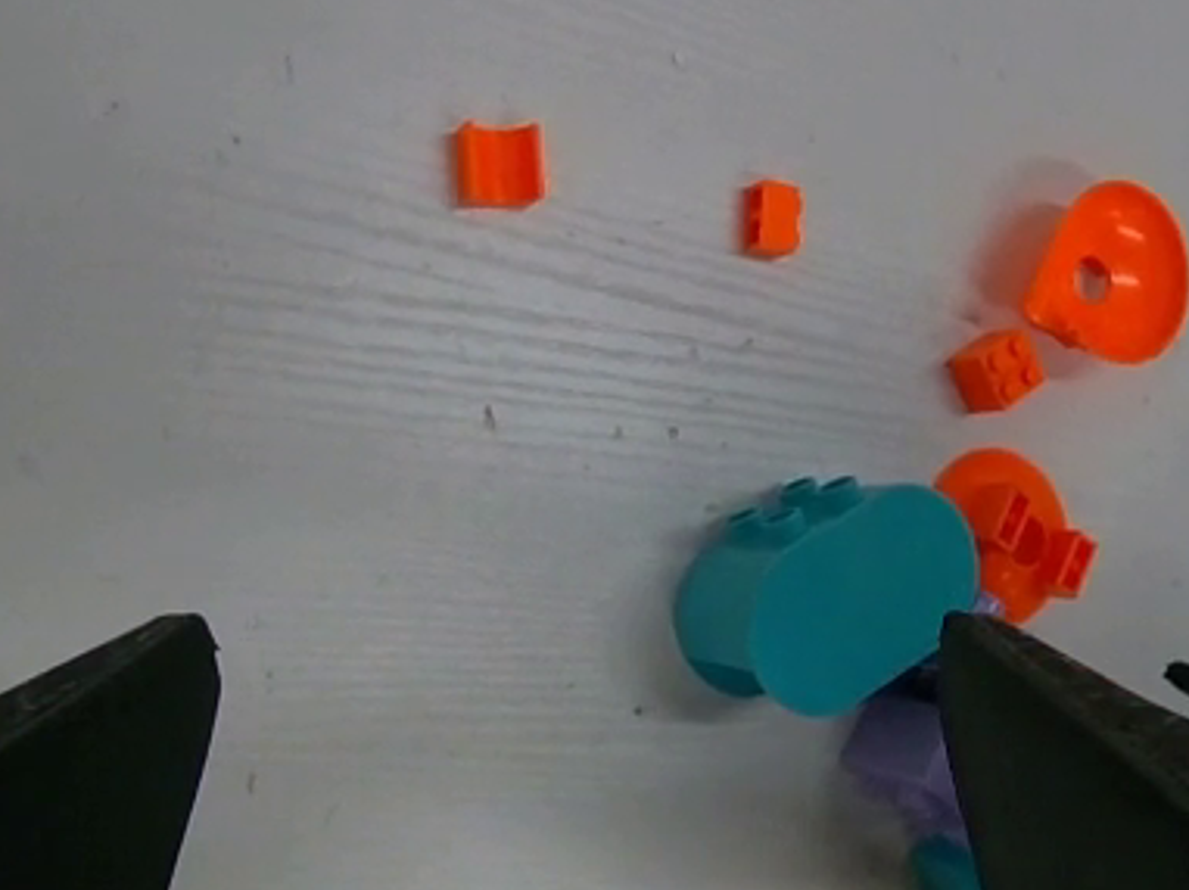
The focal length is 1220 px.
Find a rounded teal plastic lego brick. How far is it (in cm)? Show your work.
Location: (826, 586)
Opposite edges: (722, 693), (927, 488)
Size in pixels = √((927 - 722)² + (693 - 488)²) = 290 px
Real size ≈ 6.5 cm
Distance from the camera = focal length · real size / size in pixels = 1220 · 6.5 / 290 = 27.3 cm
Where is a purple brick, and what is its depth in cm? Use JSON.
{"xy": [894, 754], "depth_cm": 27.9}
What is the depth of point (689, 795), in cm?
27.8
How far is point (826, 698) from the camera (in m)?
0.256
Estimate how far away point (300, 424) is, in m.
0.241
